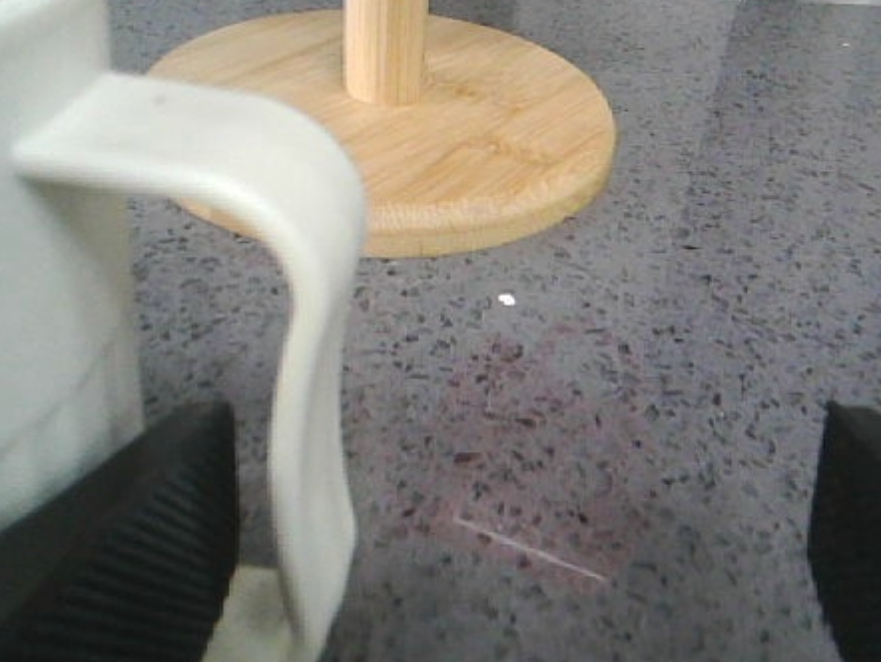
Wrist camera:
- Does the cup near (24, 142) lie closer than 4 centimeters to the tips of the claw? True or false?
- False.
